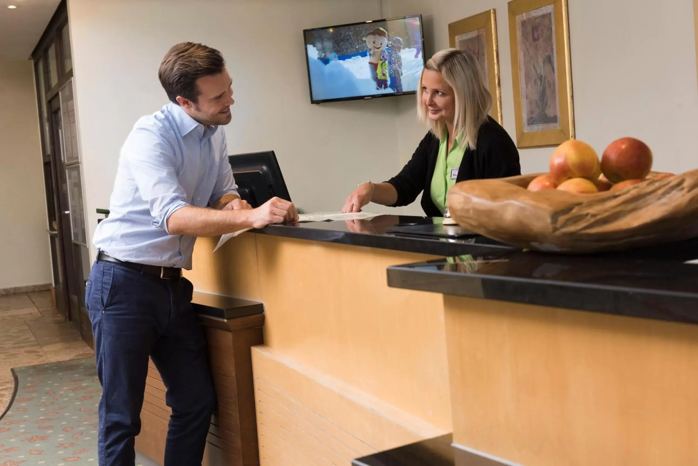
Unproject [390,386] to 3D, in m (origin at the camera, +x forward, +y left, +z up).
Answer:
(1.73, -0.10, -0.37)

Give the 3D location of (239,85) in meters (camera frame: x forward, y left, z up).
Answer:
(5.83, 0.88, 1.19)

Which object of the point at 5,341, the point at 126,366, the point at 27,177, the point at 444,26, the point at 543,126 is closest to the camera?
the point at 126,366

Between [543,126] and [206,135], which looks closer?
[206,135]

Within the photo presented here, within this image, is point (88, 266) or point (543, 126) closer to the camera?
point (543, 126)

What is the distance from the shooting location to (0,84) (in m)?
9.23

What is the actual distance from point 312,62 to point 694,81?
318cm

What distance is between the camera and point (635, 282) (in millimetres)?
887

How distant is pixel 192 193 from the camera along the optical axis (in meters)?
2.53

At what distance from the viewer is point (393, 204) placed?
3012 mm

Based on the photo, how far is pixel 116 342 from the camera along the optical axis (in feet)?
7.57

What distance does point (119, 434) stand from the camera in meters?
2.36

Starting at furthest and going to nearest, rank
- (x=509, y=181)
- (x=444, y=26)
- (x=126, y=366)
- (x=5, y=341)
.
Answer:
1. (x=5, y=341)
2. (x=444, y=26)
3. (x=126, y=366)
4. (x=509, y=181)

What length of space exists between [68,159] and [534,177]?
579cm

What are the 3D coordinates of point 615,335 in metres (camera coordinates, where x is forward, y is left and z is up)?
(0.94, -0.35, -0.13)

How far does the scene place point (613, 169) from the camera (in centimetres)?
121

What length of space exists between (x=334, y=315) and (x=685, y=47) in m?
2.66

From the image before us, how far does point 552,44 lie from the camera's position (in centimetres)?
448

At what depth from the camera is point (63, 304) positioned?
770 centimetres

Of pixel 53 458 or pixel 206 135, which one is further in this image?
pixel 53 458

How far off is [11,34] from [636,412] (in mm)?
7229

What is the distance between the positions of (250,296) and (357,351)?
726 millimetres

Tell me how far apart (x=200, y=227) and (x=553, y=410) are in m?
1.36
